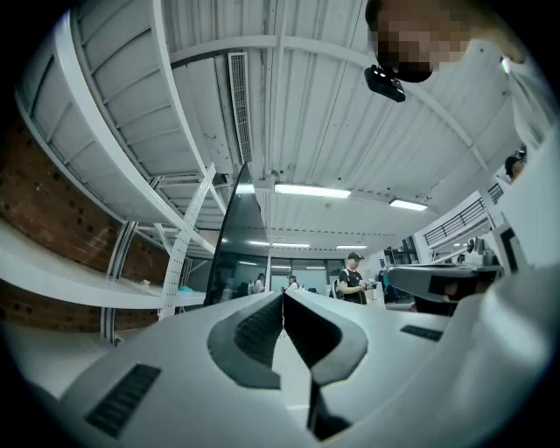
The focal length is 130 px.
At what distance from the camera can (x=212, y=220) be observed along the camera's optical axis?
147.4cm

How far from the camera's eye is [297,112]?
4.180 ft

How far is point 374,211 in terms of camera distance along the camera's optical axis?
9.668 feet

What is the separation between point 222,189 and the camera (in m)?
2.007

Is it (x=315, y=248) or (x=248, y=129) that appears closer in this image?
(x=248, y=129)

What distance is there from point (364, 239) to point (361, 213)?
1.936m

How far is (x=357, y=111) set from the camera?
1160mm

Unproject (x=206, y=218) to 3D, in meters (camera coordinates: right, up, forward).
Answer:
(-0.877, 0.066, 1.446)

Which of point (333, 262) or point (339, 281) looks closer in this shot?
point (339, 281)

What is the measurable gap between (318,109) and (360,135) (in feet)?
2.238

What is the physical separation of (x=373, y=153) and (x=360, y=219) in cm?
208.9

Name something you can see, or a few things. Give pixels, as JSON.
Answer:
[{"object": "screen", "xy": [234, 235]}]

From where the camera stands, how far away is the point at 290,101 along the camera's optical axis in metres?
1.168

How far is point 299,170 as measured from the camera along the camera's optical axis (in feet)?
6.762

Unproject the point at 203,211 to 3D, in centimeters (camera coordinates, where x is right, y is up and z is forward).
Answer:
(-84.0, 13.6, 130.9)

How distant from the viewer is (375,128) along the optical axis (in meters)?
1.289

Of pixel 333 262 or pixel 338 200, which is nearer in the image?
pixel 338 200

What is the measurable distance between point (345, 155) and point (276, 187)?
1.162 meters
